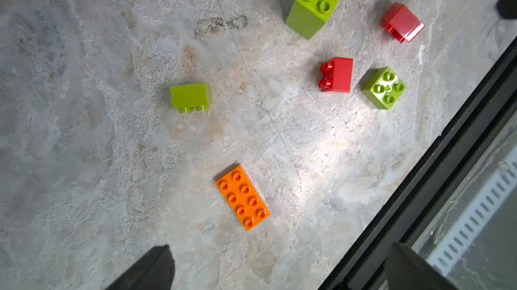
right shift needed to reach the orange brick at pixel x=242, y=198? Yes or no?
no
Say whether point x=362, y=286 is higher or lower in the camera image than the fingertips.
Lower.
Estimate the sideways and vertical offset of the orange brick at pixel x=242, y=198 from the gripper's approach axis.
3.8 cm left and 8.9 cm down.
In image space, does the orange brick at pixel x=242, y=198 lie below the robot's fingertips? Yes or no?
No.
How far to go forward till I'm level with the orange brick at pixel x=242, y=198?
Approximately 12.7 cm.
